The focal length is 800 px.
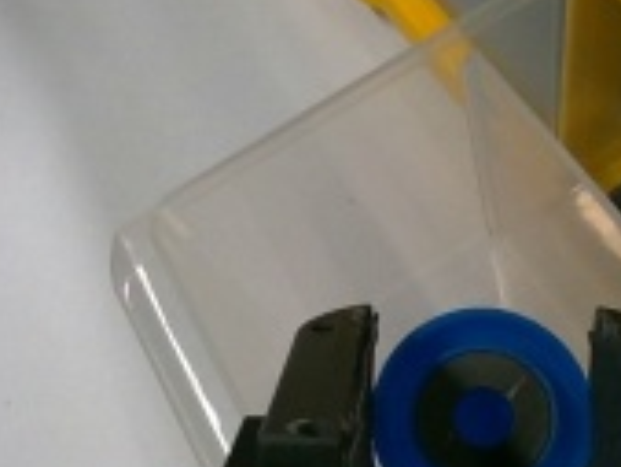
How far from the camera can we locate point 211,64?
0.303 meters

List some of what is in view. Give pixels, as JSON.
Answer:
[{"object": "clear plastic drawer", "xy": [306, 222]}]

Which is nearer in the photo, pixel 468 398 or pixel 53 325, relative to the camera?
pixel 468 398

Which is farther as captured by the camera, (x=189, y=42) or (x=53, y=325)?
(x=189, y=42)

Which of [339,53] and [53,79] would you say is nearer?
[339,53]

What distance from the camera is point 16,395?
25.8cm

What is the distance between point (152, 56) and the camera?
12.30 inches

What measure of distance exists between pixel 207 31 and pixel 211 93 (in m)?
0.030

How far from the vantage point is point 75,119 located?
0.307 meters

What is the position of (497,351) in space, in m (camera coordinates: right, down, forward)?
(0.021, 0.013, 0.088)

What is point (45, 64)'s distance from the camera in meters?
0.324

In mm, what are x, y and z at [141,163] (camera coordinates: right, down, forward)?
(-57, -23, 289)

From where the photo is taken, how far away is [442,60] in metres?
0.155

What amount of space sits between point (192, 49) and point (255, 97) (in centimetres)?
3.6

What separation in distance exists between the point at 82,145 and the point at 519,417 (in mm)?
244

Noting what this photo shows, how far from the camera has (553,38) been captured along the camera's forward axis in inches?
6.66

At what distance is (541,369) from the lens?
8.7cm
